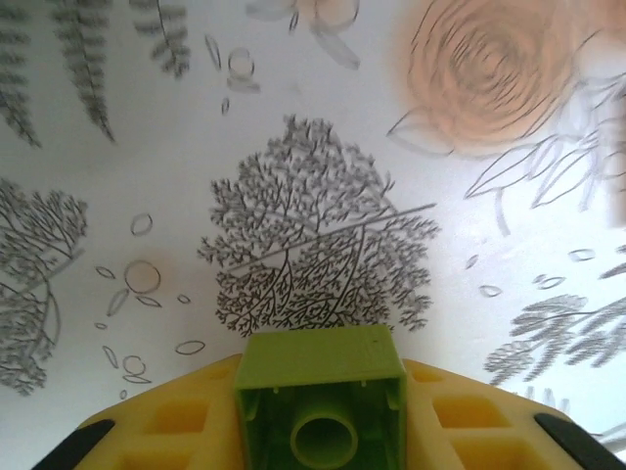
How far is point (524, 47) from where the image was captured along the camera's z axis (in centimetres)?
8.6

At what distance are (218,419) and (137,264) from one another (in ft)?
0.162

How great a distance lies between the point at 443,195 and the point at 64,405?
11.7 cm

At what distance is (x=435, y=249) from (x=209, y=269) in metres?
0.057

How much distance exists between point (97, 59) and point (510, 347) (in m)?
0.125

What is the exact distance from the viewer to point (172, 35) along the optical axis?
8.5cm

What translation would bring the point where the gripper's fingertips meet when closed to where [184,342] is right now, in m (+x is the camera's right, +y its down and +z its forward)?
(-0.037, -0.006, 0.008)

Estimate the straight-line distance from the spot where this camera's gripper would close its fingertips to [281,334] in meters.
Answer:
0.014

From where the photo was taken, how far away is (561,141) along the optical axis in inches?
3.56

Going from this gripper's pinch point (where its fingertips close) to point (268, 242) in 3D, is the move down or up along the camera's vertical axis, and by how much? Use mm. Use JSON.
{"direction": "up", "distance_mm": 33}

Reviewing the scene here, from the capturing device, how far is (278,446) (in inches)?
3.38

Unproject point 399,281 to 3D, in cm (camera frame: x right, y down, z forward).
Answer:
(2.1, 1.2, 9.8)

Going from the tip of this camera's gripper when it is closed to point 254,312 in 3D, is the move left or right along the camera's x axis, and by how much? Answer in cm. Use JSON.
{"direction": "left", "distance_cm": 1.8}

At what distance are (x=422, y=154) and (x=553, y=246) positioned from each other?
42 millimetres

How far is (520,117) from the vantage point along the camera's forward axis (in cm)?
8.9

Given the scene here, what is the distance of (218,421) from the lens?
64 millimetres

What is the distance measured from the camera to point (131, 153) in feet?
0.296

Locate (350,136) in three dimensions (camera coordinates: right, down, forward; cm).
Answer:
(0.8, -2.3, 9.0)

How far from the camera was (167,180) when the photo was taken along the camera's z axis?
92 millimetres

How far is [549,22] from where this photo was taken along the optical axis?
0.085 metres

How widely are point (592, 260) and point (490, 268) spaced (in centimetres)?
2.7

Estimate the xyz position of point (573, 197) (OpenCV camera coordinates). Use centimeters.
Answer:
(6.4, -0.9, 9.4)
